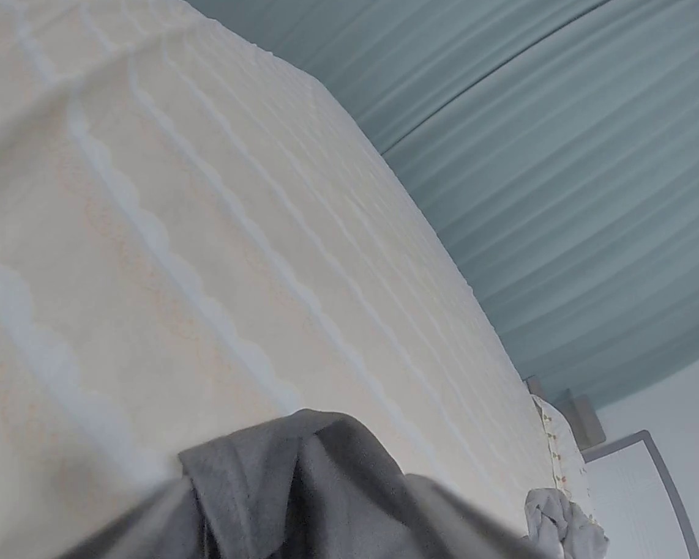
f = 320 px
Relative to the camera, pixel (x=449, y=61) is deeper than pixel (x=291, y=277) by 0.948 m.
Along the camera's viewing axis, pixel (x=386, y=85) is 1.258 m out.
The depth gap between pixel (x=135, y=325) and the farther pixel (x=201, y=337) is 0.024 m.
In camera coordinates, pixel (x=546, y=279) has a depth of 1.320 m.
